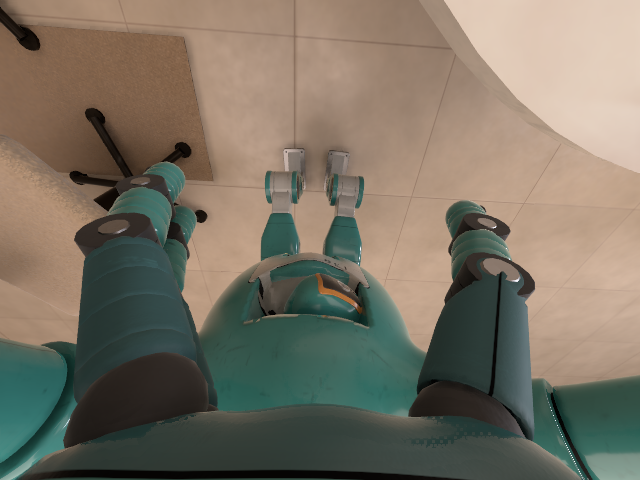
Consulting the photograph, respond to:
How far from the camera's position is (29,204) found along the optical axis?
2.139ft

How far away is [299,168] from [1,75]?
3.928ft

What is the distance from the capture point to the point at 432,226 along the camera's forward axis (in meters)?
1.364

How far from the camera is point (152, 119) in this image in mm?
1036

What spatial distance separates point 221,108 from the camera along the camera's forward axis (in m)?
1.022

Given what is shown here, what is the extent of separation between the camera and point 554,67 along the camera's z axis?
0.288m

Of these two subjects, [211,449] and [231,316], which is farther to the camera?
[231,316]

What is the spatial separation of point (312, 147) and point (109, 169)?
38.51 inches

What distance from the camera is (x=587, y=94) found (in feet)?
0.996

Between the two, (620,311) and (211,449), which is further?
(620,311)

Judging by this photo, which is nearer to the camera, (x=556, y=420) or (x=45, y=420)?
(x=45, y=420)

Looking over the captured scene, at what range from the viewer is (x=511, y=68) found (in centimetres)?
29.1

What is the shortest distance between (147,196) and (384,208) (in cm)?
128.7

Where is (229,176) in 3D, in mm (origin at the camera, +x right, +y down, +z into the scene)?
(-445, -312, 1197)

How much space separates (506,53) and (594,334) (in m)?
2.793

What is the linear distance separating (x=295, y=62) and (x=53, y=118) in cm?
105.7

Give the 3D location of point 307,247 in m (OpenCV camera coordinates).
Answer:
(-0.075, 0.045, 1.456)

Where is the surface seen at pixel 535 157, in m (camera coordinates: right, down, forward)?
(1.004, -0.385, 1.136)

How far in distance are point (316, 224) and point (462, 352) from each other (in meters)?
1.310

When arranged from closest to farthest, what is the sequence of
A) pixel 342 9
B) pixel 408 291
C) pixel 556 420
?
1. pixel 556 420
2. pixel 342 9
3. pixel 408 291

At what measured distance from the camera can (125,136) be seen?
107.7 centimetres

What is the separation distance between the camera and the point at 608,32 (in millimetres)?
269

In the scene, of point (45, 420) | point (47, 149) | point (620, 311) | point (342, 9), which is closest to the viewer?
point (45, 420)
